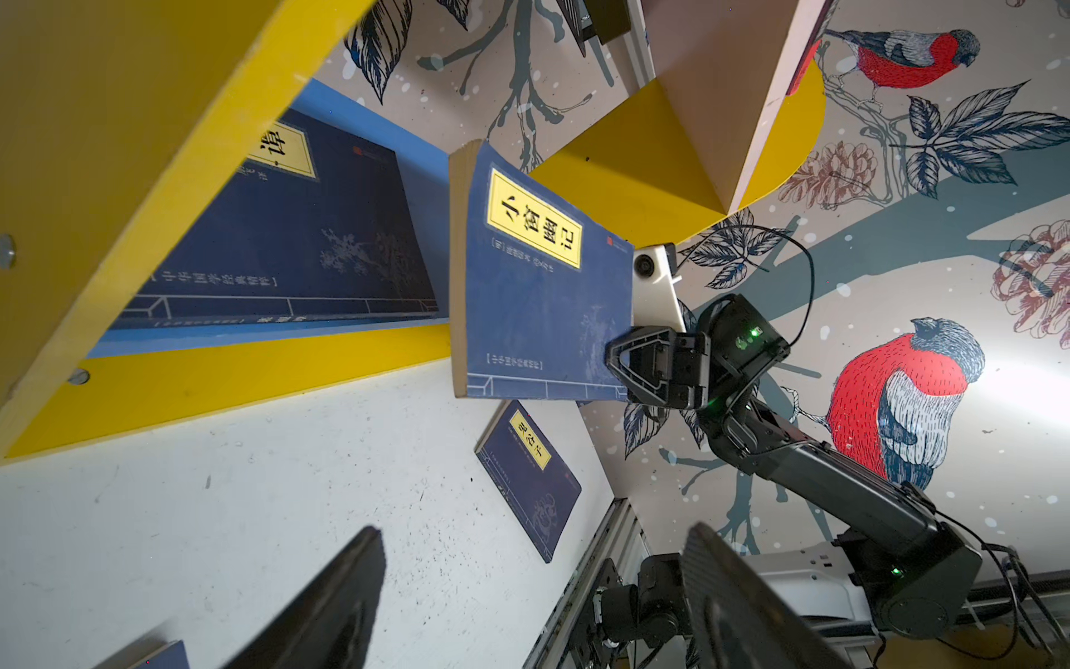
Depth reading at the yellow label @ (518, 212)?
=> Depth: 0.222 m.
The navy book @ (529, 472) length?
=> 0.191 m or so.
